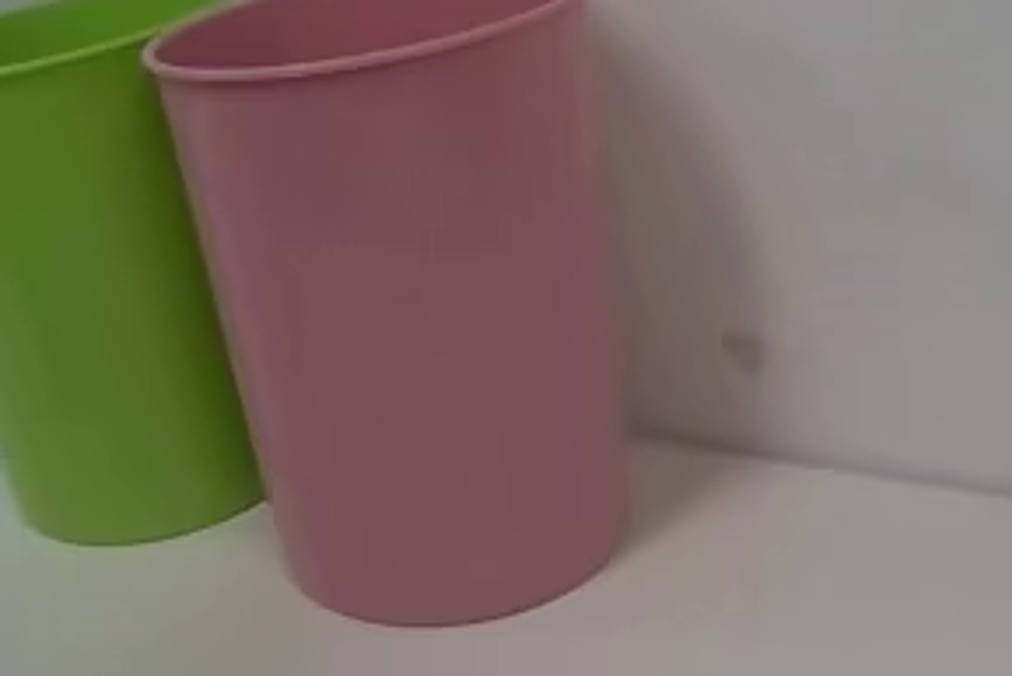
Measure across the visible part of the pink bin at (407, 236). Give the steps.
True size ≈ 14.4 cm
Opposite edges: (225, 319), (611, 273)
Size in pixels = sqrt((611 - 225)^2 + (319 - 273)^2) = 389 px
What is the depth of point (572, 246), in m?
0.489
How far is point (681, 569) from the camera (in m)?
0.533
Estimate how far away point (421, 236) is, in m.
0.455
